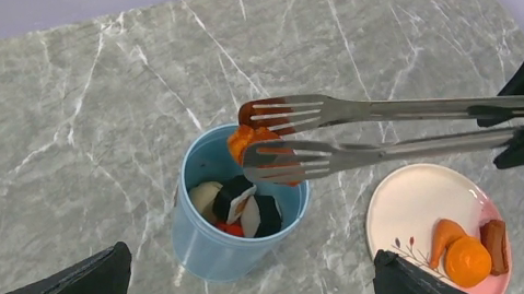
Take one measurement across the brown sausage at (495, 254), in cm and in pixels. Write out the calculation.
Real size ≈ 7.2 cm
Endpoints: (491, 220), (498, 275)
Apparent size = √((498 - 491)² + (275 - 220)²) = 55 px
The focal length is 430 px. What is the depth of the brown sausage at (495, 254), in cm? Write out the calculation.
Depth = focal length × real size / apparent size = 430 × 7.2 / 55 = 56.3 cm
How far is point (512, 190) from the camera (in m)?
0.625
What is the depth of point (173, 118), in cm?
52.4
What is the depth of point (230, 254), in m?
0.364
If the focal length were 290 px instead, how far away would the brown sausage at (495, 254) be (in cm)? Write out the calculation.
Depth = focal length × real size / apparent size = 290 × 7.2 / 55 = 38.0 cm
